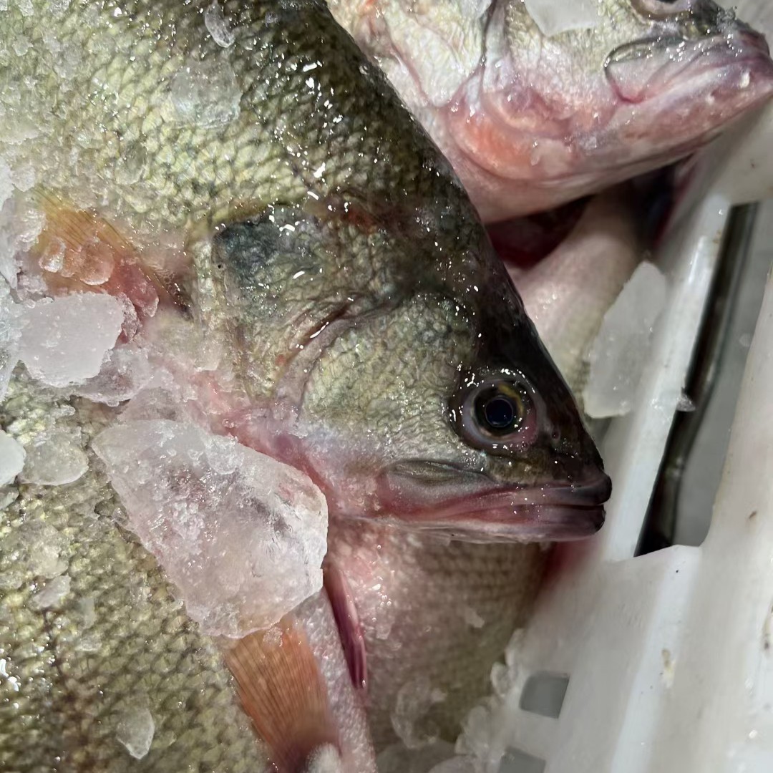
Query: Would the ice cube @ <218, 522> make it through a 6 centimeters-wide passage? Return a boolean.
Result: True
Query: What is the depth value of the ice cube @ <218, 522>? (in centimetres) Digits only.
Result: 23.3
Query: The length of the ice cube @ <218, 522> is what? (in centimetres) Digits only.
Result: 4.8
